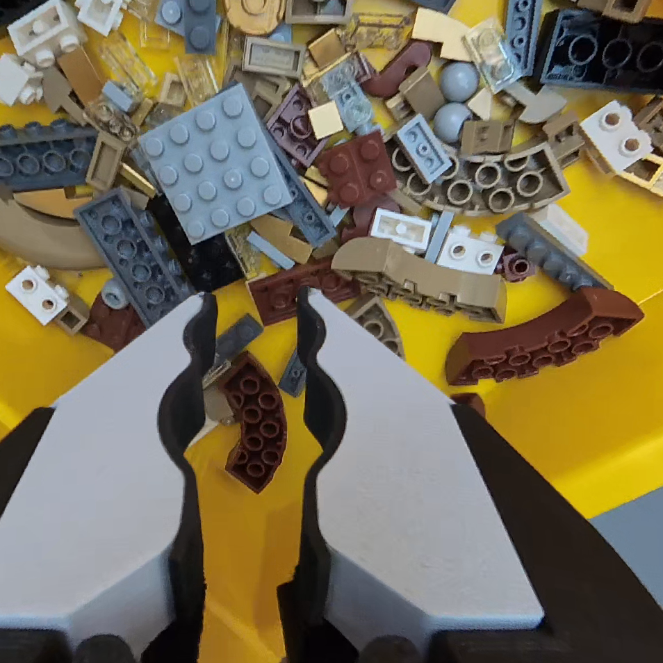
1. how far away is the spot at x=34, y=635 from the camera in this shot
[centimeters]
5.8 cm
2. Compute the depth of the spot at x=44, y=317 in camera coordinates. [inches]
6.4 in
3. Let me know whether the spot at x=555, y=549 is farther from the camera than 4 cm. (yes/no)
yes
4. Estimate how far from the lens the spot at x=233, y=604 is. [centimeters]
17.2 cm
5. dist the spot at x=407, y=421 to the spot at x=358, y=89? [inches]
3.8 in
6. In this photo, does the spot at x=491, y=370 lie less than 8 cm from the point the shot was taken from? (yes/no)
no
